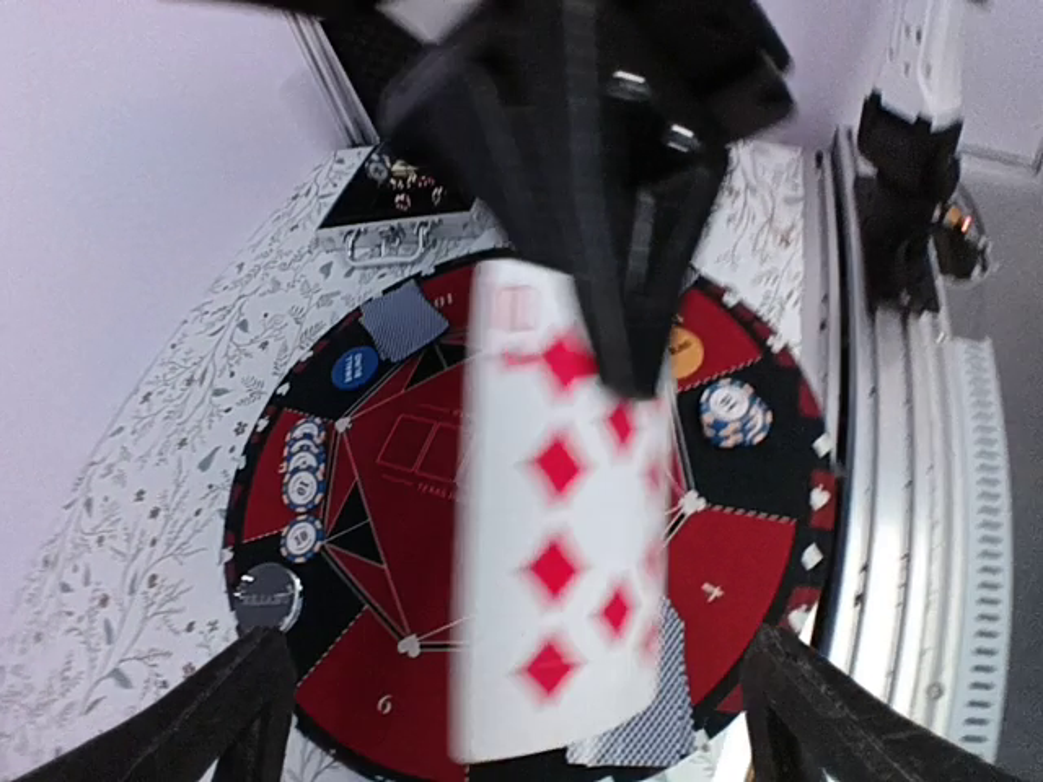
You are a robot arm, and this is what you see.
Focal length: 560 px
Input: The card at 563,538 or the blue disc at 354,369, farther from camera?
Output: The blue disc.
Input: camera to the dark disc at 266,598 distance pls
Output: 367 mm.
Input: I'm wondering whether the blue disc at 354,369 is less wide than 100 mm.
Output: Yes.
